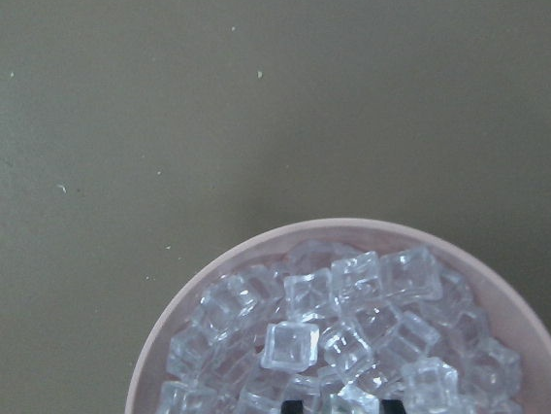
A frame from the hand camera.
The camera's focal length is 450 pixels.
By my estimate, the ice @ 289,351 is 9.2 inches from the camera.
The true width of the ice @ 289,351 is 1.1 inches.
